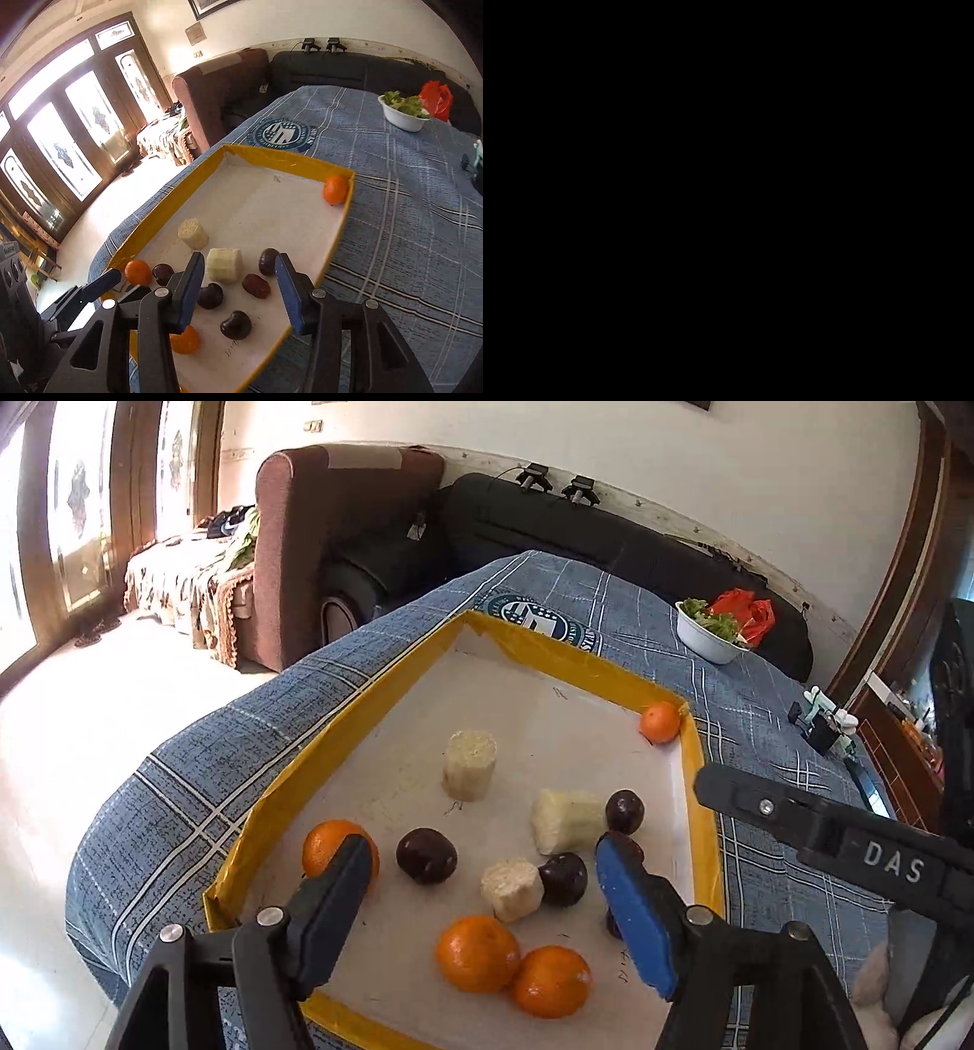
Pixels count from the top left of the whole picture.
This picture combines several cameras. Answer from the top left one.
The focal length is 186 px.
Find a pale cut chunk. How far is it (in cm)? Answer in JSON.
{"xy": [224, 265], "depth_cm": 18.0}
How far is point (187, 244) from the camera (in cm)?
23.2
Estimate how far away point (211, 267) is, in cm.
18.2
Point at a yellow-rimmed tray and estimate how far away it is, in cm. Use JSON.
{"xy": [308, 165], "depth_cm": 24.5}
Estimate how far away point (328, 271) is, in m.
0.176
